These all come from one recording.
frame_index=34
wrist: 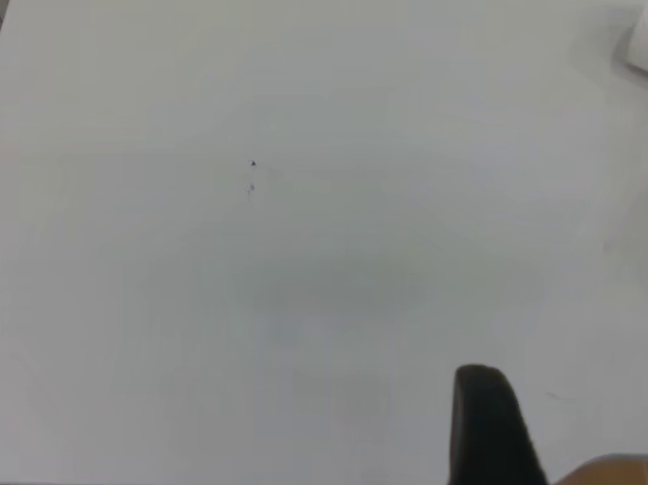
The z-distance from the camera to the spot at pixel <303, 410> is 0.48 m.
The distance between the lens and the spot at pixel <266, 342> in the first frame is 0.50 m.
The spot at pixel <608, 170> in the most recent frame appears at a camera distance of 0.55 m.
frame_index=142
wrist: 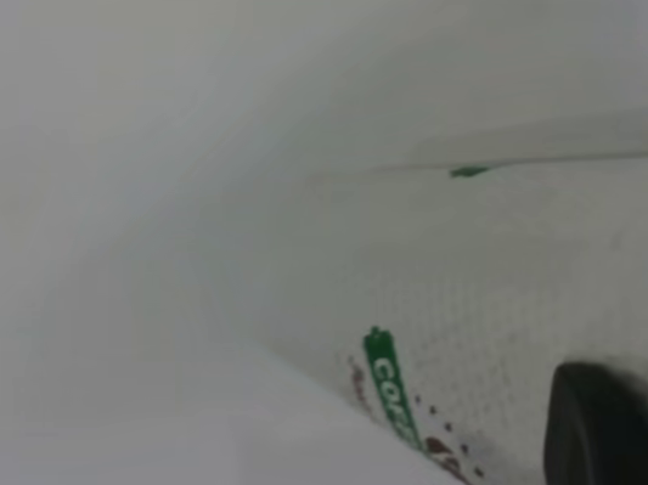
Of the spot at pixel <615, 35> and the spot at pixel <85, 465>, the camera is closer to the spot at pixel <615, 35>.
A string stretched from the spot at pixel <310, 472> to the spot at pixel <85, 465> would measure 0.13 m.
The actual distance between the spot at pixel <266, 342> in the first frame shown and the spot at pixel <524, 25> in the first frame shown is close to 0.34 m.
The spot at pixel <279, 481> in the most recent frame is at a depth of 0.28 m.
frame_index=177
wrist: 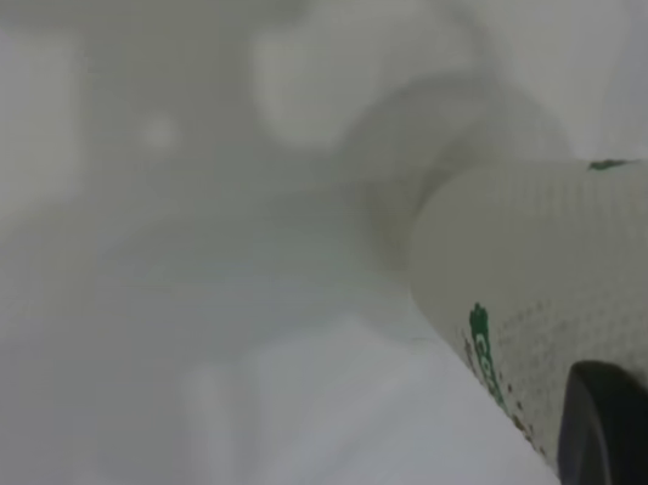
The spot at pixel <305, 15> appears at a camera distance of 0.24 m.
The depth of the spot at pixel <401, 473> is 0.29 m.
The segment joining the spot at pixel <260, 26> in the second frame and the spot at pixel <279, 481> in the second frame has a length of 0.17 m.
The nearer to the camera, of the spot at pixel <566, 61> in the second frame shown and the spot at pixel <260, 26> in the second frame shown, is the spot at pixel <566, 61> in the second frame shown.
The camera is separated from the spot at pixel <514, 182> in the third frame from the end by 0.55 m.
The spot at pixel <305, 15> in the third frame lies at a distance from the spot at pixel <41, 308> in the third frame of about 0.13 m.
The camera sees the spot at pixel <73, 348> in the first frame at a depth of 0.50 m.
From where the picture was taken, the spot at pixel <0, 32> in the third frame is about 0.22 m away.
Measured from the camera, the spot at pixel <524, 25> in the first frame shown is 0.61 m away.
